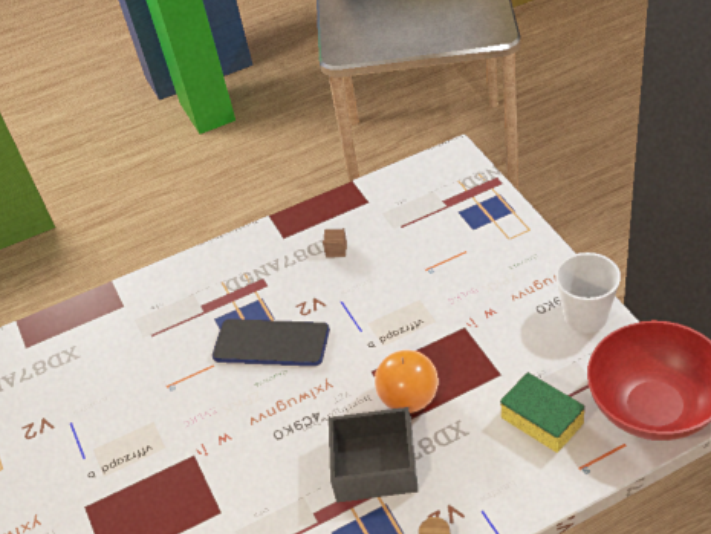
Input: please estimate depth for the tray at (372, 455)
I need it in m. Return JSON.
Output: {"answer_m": 1.25}
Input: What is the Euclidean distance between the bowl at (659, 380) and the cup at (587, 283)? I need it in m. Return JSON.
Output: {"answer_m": 0.16}
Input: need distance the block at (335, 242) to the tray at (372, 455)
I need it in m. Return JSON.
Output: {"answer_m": 0.34}
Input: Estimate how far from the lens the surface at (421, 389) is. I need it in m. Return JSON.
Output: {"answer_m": 1.25}
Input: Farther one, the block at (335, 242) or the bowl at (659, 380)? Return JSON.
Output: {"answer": "block"}
